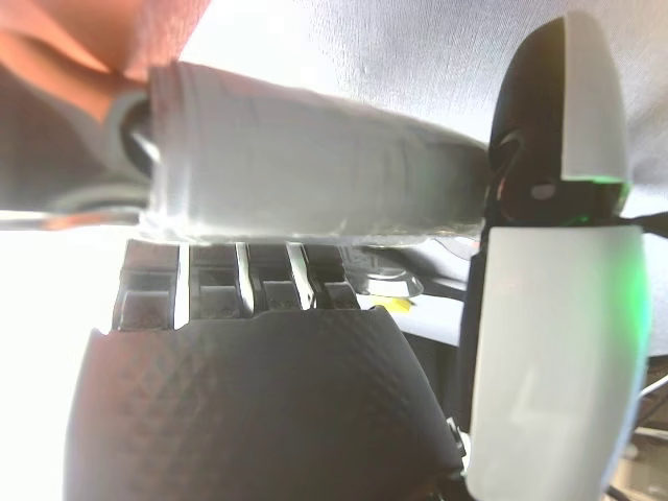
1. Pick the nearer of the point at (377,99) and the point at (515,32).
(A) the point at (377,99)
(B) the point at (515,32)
B
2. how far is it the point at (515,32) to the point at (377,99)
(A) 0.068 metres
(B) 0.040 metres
A
